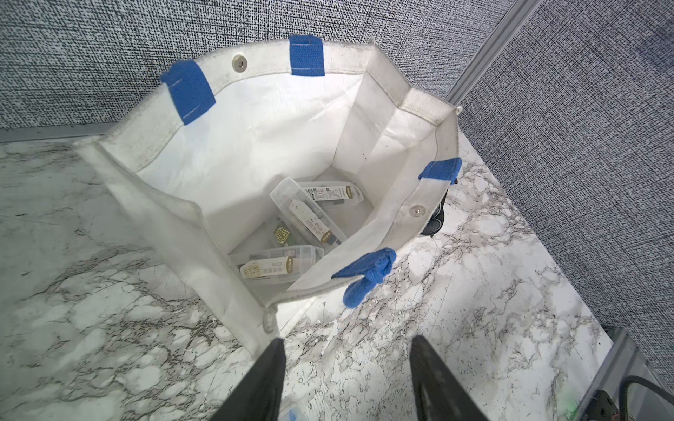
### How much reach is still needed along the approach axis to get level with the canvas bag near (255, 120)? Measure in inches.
about 9.3 in

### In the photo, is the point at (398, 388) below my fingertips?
yes

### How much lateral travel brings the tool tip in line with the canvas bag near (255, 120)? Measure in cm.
10.6 cm to the left

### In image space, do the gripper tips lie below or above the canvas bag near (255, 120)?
below

